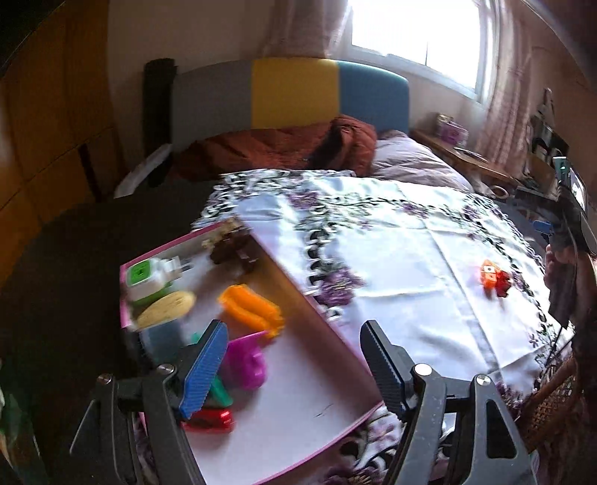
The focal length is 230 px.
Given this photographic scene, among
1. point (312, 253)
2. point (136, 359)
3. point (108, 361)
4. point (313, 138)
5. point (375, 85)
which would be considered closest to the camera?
point (136, 359)

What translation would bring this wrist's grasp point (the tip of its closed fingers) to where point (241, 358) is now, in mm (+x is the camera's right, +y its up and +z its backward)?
(-42, -45, -42)

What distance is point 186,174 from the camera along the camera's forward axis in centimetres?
71.8

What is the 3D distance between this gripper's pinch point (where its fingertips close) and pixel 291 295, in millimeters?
119

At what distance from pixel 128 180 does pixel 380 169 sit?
2.730ft

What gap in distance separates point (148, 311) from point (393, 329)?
27.0cm

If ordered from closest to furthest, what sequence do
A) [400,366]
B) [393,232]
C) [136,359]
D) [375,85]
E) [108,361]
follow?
[400,366] < [136,359] < [108,361] < [393,232] < [375,85]

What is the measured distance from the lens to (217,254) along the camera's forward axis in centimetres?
26.0

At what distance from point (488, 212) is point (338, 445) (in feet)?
2.245

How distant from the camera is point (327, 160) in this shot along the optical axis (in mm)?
671

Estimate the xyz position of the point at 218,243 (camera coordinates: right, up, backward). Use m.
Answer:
(-0.086, 0.020, -0.252)

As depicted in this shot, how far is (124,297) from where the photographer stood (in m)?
0.219

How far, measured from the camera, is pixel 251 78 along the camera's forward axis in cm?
73.3

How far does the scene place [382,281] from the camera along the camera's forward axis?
0.923 feet

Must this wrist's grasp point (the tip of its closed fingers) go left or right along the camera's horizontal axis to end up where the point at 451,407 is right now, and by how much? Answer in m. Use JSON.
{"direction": "right", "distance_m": 0.057}

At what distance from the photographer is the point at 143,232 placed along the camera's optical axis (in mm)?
349

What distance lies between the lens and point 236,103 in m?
0.780

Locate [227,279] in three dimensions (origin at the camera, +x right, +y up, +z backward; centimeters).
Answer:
(-8.2, -2.4, -27.5)

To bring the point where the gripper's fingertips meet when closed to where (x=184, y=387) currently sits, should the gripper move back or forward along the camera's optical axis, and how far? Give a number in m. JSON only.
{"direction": "back", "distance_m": 0.069}

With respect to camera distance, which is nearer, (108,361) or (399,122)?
(108,361)

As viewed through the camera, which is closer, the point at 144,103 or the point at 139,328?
the point at 139,328

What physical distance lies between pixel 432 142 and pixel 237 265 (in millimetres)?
1210

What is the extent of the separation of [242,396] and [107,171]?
1.371 metres

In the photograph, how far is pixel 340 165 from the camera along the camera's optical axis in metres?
0.677

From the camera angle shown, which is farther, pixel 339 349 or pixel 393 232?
pixel 393 232

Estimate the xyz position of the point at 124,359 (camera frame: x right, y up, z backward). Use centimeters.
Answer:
(-19.3, -11.3, -19.1)

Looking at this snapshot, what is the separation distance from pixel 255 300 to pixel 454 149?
129.7 cm
